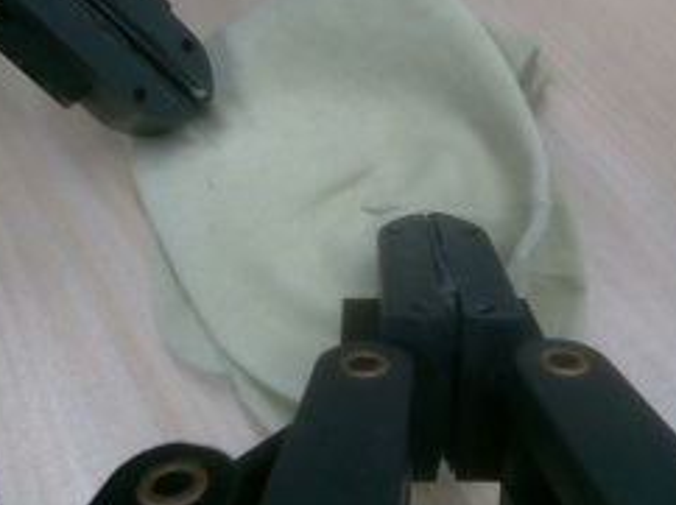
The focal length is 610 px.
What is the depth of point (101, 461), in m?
0.120
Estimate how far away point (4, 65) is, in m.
0.168
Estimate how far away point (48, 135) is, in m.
0.156
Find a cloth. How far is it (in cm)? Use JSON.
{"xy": [364, 129], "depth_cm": 13.0}
